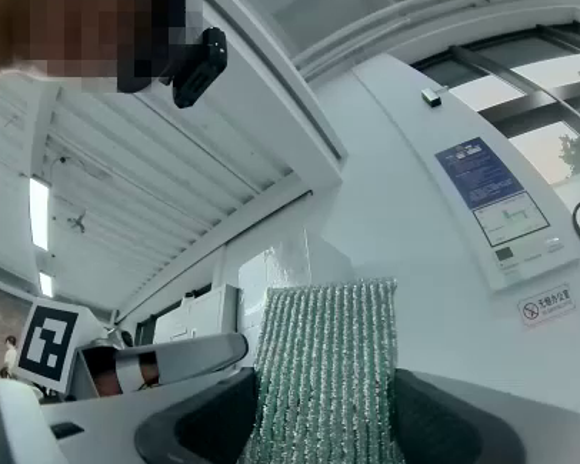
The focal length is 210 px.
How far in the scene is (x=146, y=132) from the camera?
1.425 metres

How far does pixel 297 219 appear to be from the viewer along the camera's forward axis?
159.0cm

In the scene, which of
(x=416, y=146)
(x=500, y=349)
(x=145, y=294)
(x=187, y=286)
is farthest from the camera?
(x=145, y=294)

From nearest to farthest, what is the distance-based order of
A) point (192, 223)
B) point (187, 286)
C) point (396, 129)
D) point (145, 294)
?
point (396, 129) < point (192, 223) < point (187, 286) < point (145, 294)

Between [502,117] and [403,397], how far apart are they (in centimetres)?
214.4

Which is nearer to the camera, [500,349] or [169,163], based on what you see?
[500,349]

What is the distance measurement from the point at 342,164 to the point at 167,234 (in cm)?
194.2

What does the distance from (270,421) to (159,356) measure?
0.315 ft

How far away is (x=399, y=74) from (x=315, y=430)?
2673mm

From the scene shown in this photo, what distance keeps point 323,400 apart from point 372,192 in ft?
4.364

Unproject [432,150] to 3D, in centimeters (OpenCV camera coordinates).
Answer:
(82.2, -51.3, 109.8)

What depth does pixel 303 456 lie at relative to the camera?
0.059 metres

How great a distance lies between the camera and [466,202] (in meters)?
0.819

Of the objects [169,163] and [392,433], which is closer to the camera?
[392,433]

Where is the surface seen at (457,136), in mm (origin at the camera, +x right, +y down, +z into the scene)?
(971, -614, 1030)

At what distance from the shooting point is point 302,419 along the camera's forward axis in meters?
0.071

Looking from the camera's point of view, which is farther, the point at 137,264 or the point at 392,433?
the point at 137,264

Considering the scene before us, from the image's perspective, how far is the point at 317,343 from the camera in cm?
9.1

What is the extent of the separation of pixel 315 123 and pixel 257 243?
39.32 inches

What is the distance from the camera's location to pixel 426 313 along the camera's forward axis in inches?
29.08

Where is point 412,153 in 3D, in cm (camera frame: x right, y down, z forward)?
(75.4, -52.2, 121.8)

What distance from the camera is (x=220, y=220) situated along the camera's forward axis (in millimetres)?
2139

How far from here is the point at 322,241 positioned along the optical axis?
890 millimetres
